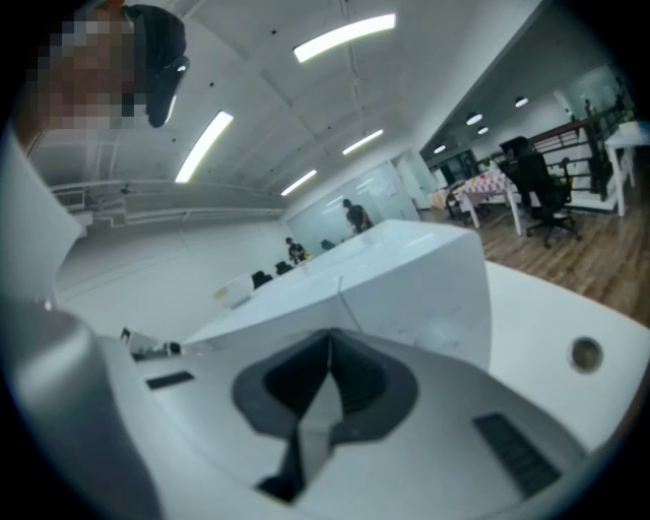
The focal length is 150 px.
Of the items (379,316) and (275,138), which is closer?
(379,316)

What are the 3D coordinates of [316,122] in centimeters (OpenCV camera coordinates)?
(-31.8, -335.7, 313.8)

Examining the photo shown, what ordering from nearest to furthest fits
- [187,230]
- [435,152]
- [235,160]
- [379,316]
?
[379,316] → [187,230] → [235,160] → [435,152]

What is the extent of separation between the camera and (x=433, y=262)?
0.270ft

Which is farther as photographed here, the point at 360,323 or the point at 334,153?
the point at 334,153

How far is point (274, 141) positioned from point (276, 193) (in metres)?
1.953

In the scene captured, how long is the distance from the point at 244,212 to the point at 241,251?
3.587 ft

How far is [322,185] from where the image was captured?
16.064 ft

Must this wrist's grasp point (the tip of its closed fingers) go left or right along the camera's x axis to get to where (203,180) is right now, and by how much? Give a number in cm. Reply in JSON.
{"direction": "left", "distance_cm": 285.2}

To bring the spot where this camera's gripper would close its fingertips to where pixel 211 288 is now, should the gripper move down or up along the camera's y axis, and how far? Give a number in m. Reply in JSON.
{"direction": "down", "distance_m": 0.613}

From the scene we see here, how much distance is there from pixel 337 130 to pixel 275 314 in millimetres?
4918

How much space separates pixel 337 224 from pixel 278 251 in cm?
210.1

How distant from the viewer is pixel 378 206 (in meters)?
4.585

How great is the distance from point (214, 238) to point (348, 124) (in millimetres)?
4548

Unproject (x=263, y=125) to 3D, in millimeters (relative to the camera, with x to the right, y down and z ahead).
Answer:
(-1360, -2702, 2469)

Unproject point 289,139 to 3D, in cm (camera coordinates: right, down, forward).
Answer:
(-100.9, -299.4, 334.3)

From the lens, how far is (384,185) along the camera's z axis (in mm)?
4435

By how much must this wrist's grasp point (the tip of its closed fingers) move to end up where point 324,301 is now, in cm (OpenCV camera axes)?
(0.4, -2.0, 0.0)

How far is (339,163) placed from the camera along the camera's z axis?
15.211ft

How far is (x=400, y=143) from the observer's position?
4062 mm

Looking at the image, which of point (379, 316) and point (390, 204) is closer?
point (379, 316)

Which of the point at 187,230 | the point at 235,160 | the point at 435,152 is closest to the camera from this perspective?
the point at 187,230

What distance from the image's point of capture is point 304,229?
5.289m

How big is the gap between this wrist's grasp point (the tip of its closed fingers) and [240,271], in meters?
3.817

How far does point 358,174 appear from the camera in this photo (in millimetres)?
4552

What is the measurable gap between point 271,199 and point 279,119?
296.4 centimetres

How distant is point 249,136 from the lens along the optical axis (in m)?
2.565
